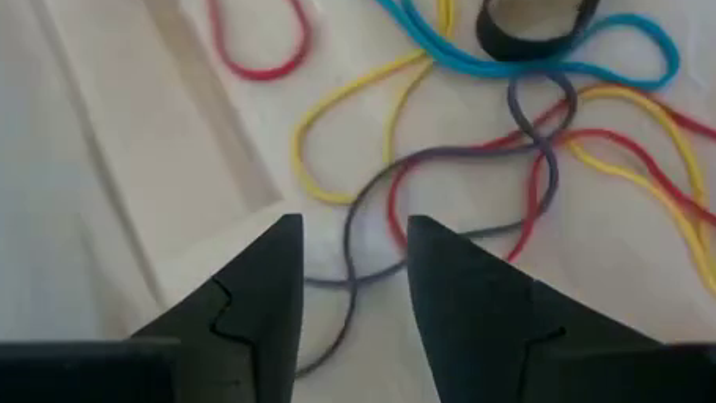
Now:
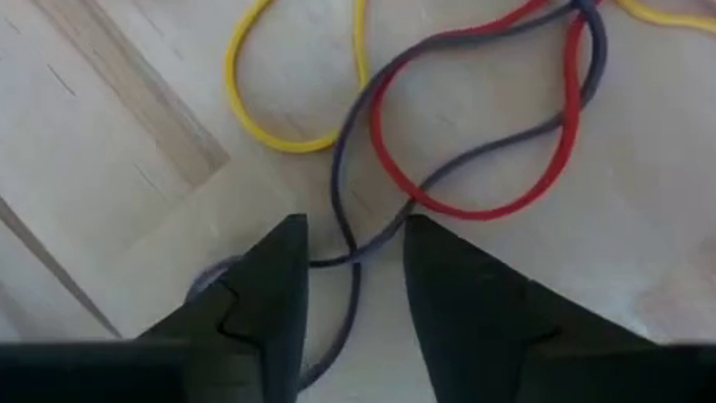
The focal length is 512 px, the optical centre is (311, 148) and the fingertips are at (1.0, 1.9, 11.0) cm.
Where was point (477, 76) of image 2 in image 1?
[469, 181]
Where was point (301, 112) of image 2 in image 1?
[337, 176]
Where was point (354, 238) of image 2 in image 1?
[354, 268]
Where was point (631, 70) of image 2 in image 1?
[578, 199]
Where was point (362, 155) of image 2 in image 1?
[374, 216]
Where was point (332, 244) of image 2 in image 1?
[339, 272]
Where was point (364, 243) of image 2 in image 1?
[362, 275]
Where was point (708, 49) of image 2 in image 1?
[634, 194]
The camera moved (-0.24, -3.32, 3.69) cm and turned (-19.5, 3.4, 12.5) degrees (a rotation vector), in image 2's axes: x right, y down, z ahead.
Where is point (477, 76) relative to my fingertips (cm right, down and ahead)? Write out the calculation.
In image 1: (469, 181)
Lens distortion: small
With the camera's turn undone = (469, 181) rotated by (19.5, -3.4, -12.5) degrees = (427, -28)
Parallax in y = -28 - 76 = -104 px
Pixels from centre = -28 - 148 = -176 px
Depth = (focal length * move down - pixels from centre * move ahead) / parallax = (512 * (-3.32) - (-176) * 3.69) / (-104) = (-1699.84 - (-649.44)) / (-104) = -1050.4 / (-104) = 10.1 cm
Right of the camera = (x - centre x) * depth / focal length = (477 - 311) * 10.1 / 512 = 3.3 cm
Down from the camera = (y - centre y) * depth / focal length = (76 - 148) * 10.1 / 512 = -1.4 cm
Offset = (right, down, depth) - fingertips = (3.3, -1.4, 10.1) - (1.0, 1.9, 11.0) = (2.3, -3.3, -0.9) cm
Would the fingertips close on that exact spot? no
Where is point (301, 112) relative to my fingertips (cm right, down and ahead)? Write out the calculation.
In image 1: (337, 176)
Lens distortion: small
With the camera's turn undone = (337, 176) rotated by (19.5, -3.4, -12.5) degrees = (293, -4)
Parallax in y = -4 - 112 = -116 px
Pixels from centre = -4 - 148 = -152 px
Depth = (focal length * move down - pixels from centre * move ahead) / parallax = (512 * (-3.32) - (-152) * 3.69) / (-116) = (-1699.84 - (-560.88)) / (-116) = -1138.96 / (-116) = 9.8 cm
Right of the camera = (x - centre x) * depth / focal length = (301 - 311) * 9.8 / 512 = -0.2 cm
Down from the camera = (y - centre y) * depth / focal length = (112 - 148) * 9.8 / 512 = -0.7 cm
Offset = (right, down, depth) - fingertips = (-0.2, -0.7, 9.8) - (1.0, 1.9, 11.0) = (-1.2, -2.6, -1.2) cm
Would the fingertips close on that exact spot? no
